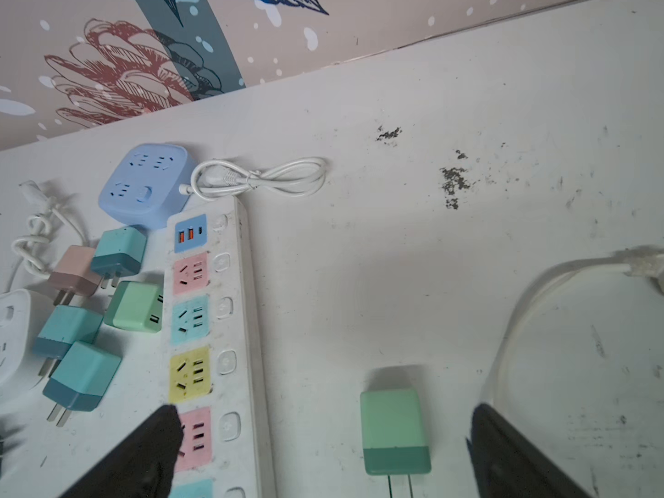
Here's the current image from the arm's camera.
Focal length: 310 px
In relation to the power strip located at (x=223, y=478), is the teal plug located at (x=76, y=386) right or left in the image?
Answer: left
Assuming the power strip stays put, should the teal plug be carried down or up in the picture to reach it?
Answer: down
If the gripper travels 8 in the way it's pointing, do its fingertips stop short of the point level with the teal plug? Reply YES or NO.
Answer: NO
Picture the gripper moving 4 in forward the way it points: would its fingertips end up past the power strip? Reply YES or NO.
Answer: YES
